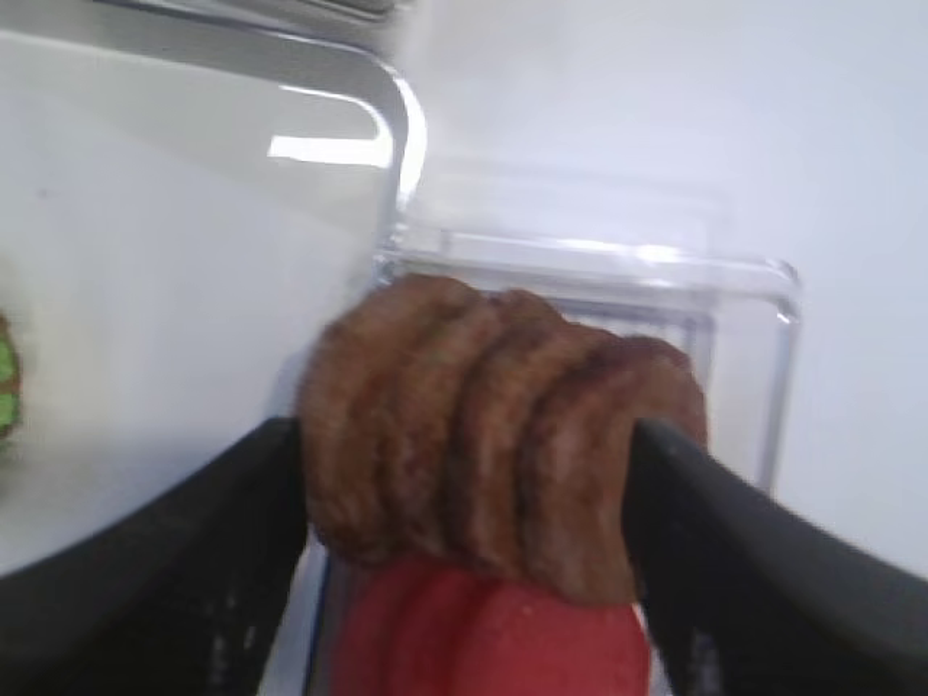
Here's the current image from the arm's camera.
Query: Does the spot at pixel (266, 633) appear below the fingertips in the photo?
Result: yes
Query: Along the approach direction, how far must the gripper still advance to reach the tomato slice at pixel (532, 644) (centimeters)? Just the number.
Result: 7.7
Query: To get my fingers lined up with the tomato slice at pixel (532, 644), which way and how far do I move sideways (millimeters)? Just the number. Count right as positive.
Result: 23
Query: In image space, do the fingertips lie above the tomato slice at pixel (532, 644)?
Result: yes
